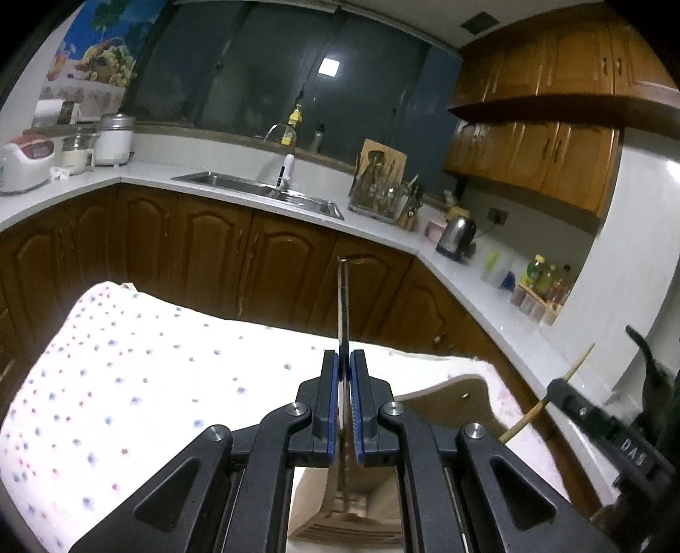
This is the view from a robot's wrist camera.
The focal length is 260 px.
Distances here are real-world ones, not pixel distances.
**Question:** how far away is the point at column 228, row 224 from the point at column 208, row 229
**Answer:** 8.8 cm.

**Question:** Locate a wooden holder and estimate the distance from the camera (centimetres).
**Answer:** column 446, row 404, 15.1 cm

